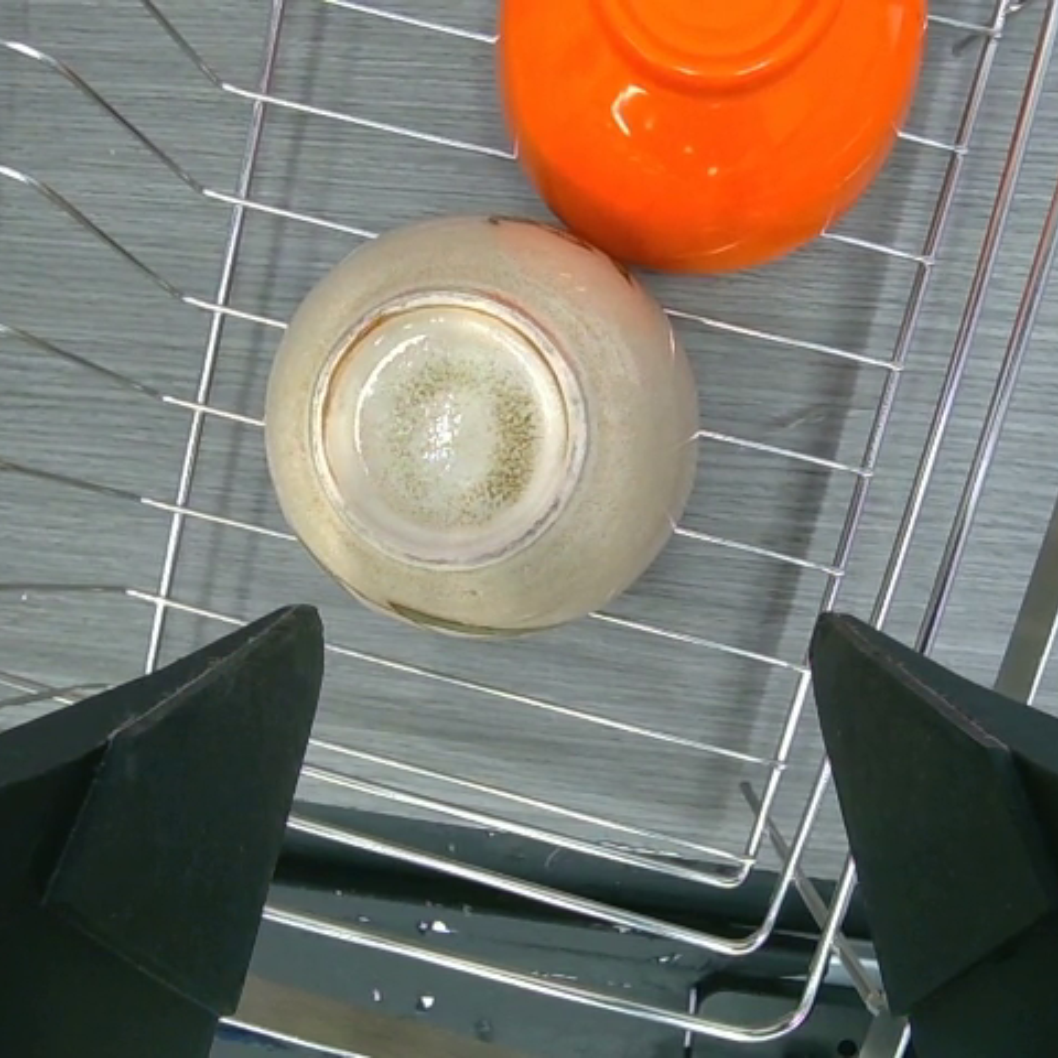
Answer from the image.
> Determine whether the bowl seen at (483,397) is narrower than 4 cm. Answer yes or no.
no
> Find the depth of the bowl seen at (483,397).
about 18.5 cm
